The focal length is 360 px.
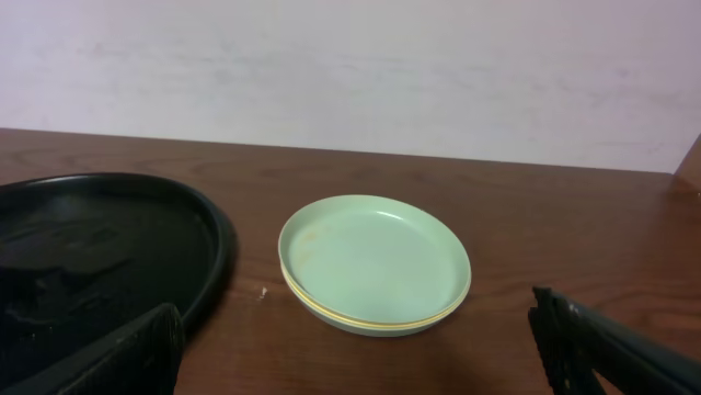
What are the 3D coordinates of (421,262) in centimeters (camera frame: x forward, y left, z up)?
(36.8, -7.6, -6.9)

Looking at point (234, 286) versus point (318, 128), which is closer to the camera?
point (234, 286)

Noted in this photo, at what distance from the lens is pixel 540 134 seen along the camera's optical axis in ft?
1.981

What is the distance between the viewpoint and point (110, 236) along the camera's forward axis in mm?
377

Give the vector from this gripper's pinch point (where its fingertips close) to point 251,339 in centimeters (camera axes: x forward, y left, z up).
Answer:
(18.9, 7.7, -8.0)

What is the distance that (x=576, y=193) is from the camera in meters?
0.539

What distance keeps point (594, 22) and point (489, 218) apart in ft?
1.110

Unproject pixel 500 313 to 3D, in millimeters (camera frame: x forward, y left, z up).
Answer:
(323, -139, -107)

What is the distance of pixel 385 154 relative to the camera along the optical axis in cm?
62.1

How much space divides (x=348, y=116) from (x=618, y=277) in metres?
0.421

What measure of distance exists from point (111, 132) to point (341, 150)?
404mm

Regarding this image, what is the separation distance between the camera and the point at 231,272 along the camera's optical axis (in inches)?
13.69

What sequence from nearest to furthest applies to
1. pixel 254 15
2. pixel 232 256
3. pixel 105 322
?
pixel 105 322 → pixel 232 256 → pixel 254 15

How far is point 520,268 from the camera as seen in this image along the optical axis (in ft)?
1.242

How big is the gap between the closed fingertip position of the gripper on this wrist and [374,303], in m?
0.233

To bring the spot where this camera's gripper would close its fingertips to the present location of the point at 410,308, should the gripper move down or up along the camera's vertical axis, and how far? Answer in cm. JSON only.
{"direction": "down", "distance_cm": 6.5}

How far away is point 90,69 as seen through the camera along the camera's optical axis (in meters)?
0.562

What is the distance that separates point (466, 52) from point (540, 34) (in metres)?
0.110

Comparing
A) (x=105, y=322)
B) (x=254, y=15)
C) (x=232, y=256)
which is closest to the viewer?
(x=105, y=322)

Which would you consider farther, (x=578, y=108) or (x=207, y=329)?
(x=578, y=108)

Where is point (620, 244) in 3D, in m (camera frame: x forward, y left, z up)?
(0.430, -0.334, -0.059)

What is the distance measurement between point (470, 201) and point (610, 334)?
446mm

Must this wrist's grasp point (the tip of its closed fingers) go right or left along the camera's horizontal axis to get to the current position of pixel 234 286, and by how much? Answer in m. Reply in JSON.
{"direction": "left", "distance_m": 0.105}

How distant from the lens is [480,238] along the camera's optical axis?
1.384 ft

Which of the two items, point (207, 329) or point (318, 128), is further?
point (318, 128)

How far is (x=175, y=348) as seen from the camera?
0.093 m

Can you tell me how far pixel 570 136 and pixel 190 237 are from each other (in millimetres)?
612
